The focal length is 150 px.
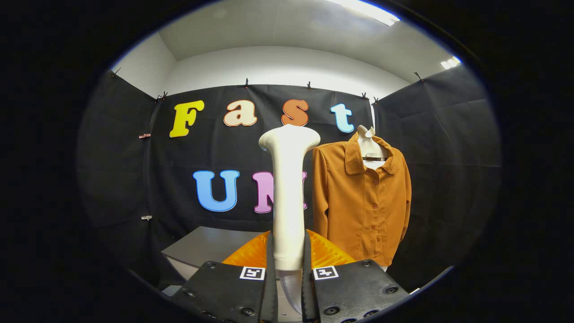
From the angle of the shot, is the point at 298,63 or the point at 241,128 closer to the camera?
the point at 241,128

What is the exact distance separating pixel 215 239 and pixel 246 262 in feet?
1.757

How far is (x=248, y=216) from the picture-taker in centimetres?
92.0

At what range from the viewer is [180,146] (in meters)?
0.821

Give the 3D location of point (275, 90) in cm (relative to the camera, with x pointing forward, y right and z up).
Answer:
(101.3, -11.9, 70.2)

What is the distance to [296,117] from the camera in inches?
40.76

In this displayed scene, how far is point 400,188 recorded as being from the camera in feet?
1.522

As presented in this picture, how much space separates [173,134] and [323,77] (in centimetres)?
143.1

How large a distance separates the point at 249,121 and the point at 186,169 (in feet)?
1.943

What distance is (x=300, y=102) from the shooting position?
104.8 cm

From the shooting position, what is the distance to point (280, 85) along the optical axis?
40.43 inches

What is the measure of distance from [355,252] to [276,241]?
47.2 centimetres

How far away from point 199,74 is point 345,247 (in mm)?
1751

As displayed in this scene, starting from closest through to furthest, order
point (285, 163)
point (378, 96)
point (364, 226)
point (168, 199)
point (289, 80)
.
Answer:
point (285, 163), point (364, 226), point (168, 199), point (289, 80), point (378, 96)

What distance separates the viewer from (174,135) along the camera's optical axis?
80.7 centimetres

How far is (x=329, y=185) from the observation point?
454mm

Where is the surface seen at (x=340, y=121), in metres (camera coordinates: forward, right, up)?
(1.109, 0.417, 0.437)

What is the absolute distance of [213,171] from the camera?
2.896 ft

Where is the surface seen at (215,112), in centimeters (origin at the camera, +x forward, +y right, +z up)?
(89.6, -54.3, 45.4)

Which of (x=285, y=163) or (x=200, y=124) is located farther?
(x=200, y=124)

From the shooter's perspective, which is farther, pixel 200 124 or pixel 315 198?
pixel 200 124

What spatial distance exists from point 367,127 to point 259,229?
133.6 cm

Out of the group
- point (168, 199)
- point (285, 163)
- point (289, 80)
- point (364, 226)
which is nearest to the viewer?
point (285, 163)
